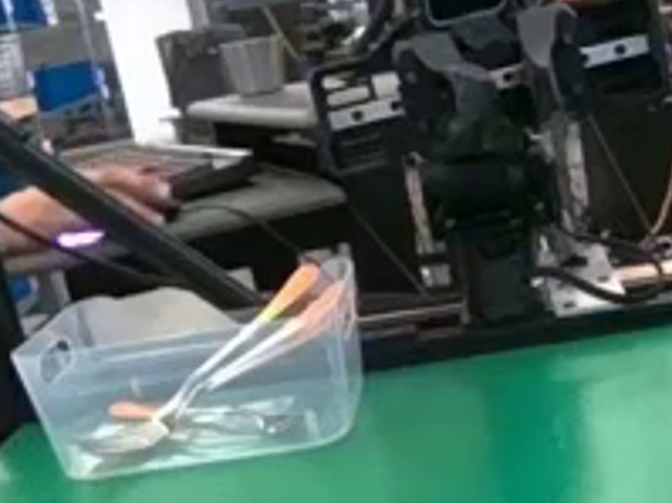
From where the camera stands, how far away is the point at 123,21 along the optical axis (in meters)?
4.57

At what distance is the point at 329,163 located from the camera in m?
0.58

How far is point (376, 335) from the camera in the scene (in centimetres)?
77.6

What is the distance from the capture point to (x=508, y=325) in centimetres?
75.7

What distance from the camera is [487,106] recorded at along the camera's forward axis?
1.860ft

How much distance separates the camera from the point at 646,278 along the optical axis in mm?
800

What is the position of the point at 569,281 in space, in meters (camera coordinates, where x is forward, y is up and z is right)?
(0.778, -0.022, 0.167)

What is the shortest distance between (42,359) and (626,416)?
0.34 meters

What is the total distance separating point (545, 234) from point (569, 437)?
0.21 m

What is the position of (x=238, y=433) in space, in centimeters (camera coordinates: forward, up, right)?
(65.7, -10.9, -5.7)

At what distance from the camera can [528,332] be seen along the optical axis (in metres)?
0.75

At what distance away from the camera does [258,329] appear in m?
0.66

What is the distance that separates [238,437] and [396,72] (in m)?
0.23

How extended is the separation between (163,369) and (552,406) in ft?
0.76

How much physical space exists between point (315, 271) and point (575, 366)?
19.1 centimetres

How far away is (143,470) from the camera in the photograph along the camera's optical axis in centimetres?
65.9

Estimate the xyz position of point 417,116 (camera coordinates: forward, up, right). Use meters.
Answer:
(0.590, 0.069, 0.044)

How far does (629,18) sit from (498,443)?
239 millimetres
